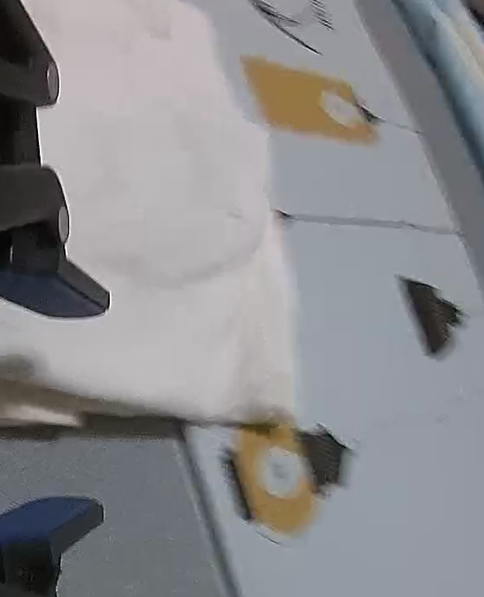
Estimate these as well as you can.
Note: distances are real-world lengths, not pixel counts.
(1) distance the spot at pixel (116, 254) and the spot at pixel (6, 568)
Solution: approx. 15.8 cm
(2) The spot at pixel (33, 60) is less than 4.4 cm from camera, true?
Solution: no
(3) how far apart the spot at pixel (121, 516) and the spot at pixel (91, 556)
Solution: approx. 2.1 cm
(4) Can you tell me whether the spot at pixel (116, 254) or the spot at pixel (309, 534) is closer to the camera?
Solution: the spot at pixel (116, 254)
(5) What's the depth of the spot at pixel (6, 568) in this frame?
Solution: approx. 8.4 cm
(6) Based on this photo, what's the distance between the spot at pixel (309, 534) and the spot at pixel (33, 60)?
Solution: approx. 25.8 cm
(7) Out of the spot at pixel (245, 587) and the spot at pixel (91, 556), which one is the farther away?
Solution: the spot at pixel (245, 587)
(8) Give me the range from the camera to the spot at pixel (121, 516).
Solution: approx. 23.8 cm
